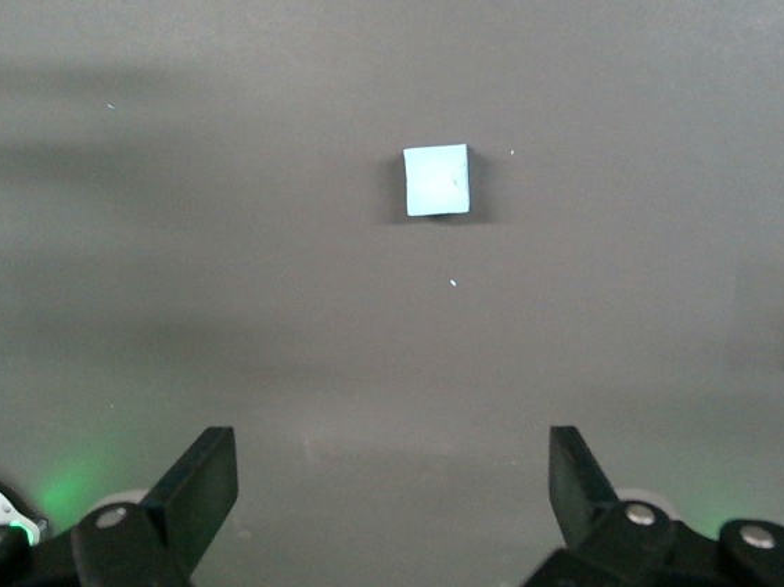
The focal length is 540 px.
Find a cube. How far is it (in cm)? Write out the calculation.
Position in the image: (437, 170)
Opposite edges: (434, 147), (439, 213)
Span in the image = √((439 - 434)² + (213 - 147)²) = 66 px
True span ≈ 6.2 cm
Depth = focal length · true span / span in the image = 540 · 6.2 / 66 = 50.7 cm
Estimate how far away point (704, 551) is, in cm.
10.0
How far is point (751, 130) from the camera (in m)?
0.52
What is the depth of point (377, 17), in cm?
52.3
